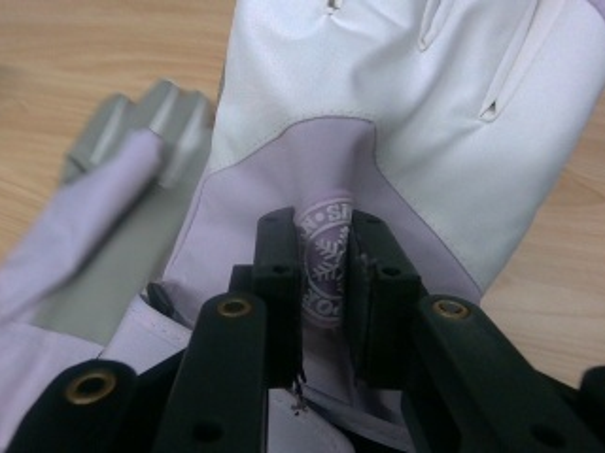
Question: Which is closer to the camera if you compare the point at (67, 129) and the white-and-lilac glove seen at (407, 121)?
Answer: The white-and-lilac glove seen at (407, 121).

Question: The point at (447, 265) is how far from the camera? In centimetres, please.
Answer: 11.3 cm.

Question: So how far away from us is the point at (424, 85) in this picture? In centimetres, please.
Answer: 10.3 cm.

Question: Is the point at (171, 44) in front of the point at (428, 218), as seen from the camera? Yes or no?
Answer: No.

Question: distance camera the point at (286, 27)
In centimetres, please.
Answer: 10.3 cm.

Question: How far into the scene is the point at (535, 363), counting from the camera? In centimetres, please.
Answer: 20.7 cm.

